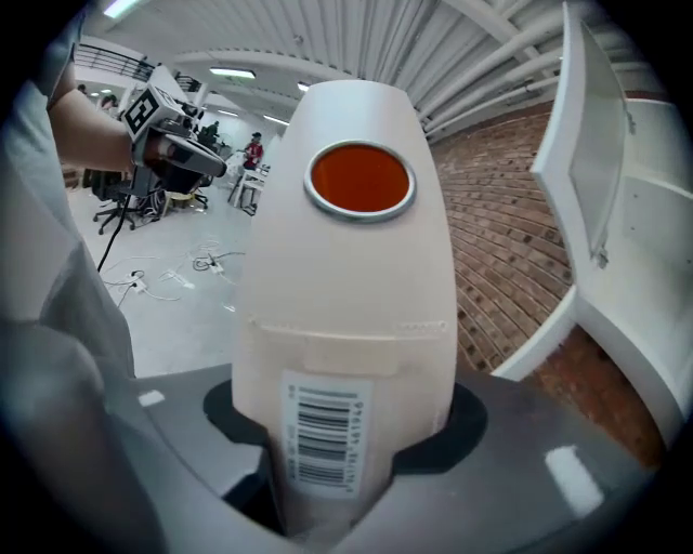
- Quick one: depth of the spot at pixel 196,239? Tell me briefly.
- Maybe 1.527 m.
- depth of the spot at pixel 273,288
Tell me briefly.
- That's 0.059 m.
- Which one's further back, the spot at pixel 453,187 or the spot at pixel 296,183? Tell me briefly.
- The spot at pixel 453,187 is further away.
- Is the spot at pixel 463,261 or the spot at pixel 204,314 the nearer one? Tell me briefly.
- The spot at pixel 463,261 is closer.
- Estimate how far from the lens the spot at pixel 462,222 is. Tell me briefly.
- About 0.915 m.
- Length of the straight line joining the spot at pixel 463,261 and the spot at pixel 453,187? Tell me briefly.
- Roughly 0.754 m in a straight line.
